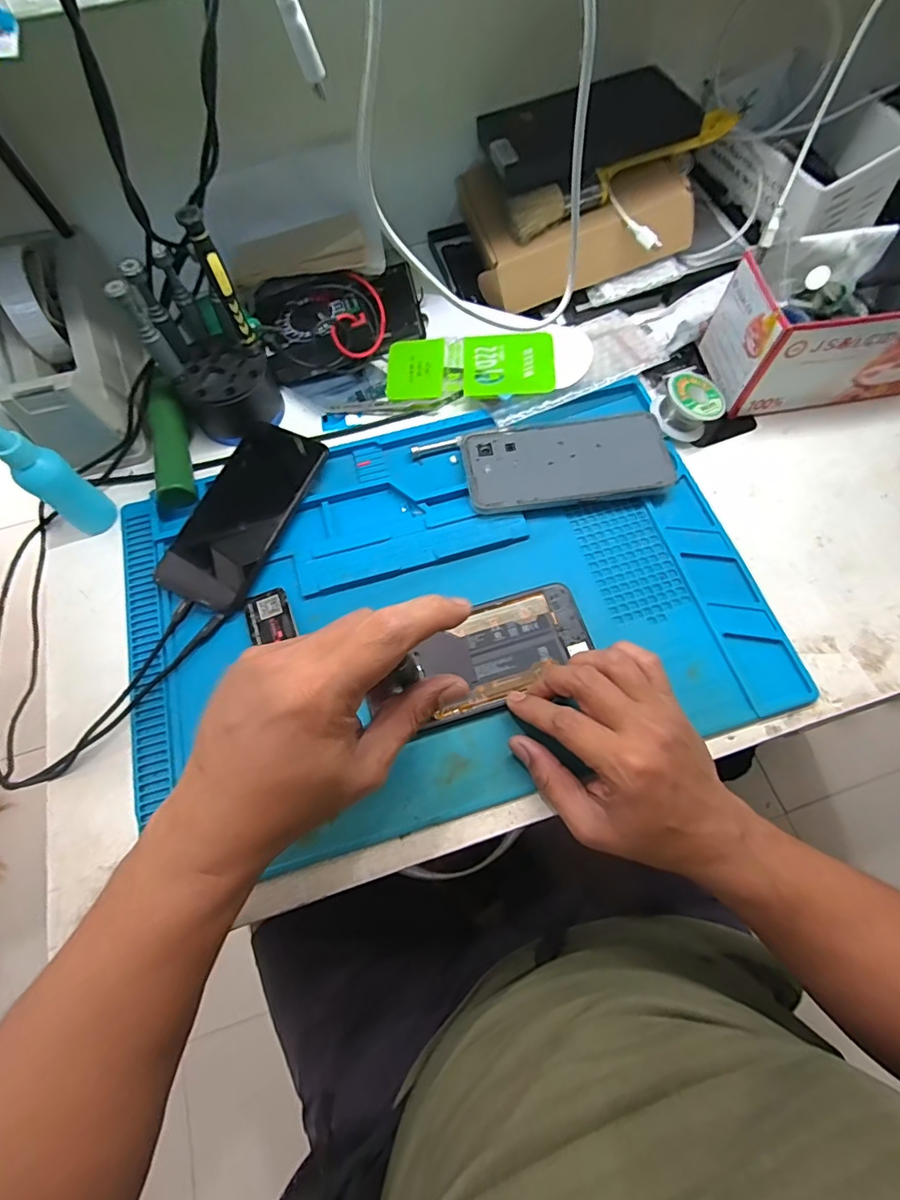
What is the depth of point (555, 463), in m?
0.418
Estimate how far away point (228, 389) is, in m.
0.408
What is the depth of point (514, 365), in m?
0.459
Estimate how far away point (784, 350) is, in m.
0.389
